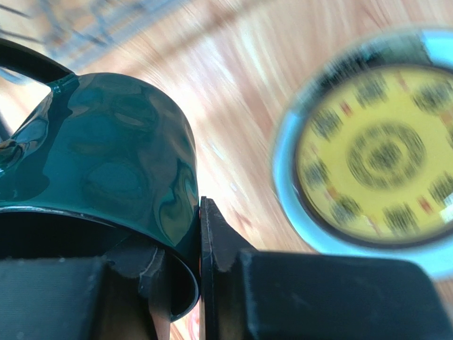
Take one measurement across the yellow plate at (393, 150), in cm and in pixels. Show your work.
Real size ~ 14.3 cm
Opposite edges: (393, 66), (393, 244)
Size in the image = 244 - 66 = 178 px
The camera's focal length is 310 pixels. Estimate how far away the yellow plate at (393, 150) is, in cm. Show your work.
Depth = focal length * real size / size in the image = 310 * 14.3 / 178 = 24.9 cm
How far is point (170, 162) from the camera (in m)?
0.110
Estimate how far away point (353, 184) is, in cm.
25.7
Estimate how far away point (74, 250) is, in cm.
13.8
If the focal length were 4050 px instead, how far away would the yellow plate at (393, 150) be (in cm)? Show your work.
Depth = focal length * real size / size in the image = 4050 * 14.3 / 178 = 325.4 cm
